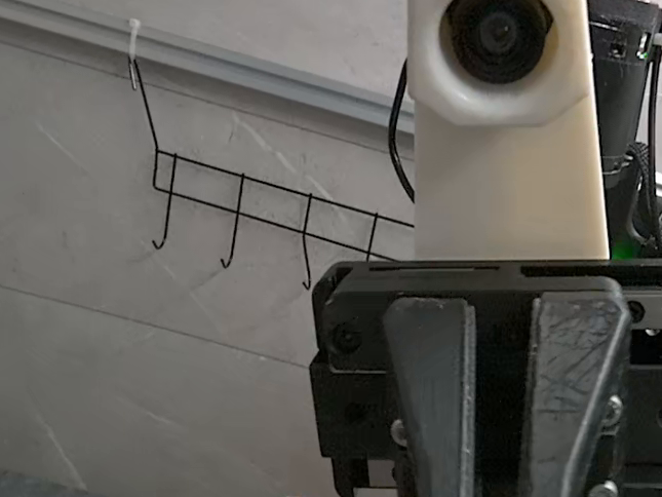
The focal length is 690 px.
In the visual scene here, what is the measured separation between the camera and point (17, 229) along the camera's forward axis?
0.888m

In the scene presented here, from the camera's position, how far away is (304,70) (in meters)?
0.776

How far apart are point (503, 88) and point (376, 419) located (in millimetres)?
87

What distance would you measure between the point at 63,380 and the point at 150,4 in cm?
42.3

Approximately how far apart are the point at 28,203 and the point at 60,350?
163 mm

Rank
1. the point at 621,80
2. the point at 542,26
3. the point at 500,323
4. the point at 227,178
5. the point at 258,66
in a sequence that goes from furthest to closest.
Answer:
the point at 227,178, the point at 258,66, the point at 621,80, the point at 500,323, the point at 542,26

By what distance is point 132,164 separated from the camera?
0.840 m

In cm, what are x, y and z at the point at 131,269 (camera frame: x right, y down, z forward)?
(-21.6, 2.6, 86.5)

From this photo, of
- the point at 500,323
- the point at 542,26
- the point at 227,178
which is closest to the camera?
the point at 542,26

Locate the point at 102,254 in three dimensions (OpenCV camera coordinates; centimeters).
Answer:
(-24.8, 1.0, 86.9)

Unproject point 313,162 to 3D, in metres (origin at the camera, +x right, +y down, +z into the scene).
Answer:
(-0.010, -0.086, 0.788)

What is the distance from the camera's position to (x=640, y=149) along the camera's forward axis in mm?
257

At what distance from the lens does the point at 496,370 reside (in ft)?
0.523

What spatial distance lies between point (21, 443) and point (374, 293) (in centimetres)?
89.0

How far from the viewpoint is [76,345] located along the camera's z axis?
0.899 metres

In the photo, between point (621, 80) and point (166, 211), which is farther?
point (166, 211)

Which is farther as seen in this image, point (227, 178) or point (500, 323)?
point (227, 178)

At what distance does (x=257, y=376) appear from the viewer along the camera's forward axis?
85.3cm

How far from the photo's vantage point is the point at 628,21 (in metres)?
0.206

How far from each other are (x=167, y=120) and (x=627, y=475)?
28.57 inches

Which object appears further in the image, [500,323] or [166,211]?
[166,211]

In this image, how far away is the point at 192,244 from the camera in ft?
2.759

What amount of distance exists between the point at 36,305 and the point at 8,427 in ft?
0.510
